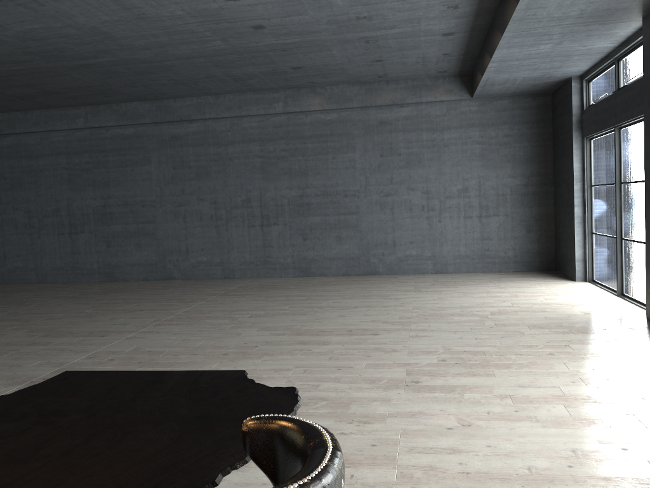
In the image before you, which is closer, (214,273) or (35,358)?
(35,358)

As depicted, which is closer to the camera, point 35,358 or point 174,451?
point 174,451

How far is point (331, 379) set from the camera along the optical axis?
538cm

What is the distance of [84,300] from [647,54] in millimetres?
10265

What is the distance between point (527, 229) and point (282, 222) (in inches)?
217

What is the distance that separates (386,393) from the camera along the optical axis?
4894mm

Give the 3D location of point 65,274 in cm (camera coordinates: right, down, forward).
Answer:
(-657, 92, 1427)

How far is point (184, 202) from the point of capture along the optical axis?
13.6 metres

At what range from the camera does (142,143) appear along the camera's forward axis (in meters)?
13.7

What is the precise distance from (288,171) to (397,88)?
309 cm

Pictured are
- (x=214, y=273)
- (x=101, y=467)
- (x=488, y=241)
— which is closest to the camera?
(x=101, y=467)

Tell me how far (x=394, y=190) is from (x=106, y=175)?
279 inches

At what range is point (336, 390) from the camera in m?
5.04

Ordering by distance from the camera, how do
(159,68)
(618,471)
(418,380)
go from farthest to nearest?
1. (159,68)
2. (418,380)
3. (618,471)

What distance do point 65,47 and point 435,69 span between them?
6.94 meters

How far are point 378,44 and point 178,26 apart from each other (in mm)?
3358

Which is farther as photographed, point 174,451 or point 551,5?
point 551,5

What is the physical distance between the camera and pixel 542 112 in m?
12.1

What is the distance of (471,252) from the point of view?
12.5 meters

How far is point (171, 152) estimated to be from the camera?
13576 millimetres

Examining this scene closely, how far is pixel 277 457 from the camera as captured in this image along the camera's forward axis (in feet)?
4.85

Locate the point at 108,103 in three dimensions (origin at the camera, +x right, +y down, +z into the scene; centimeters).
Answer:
(-519, -323, 1349)

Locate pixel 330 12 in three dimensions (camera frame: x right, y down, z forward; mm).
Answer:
(75, -3149, 7853)
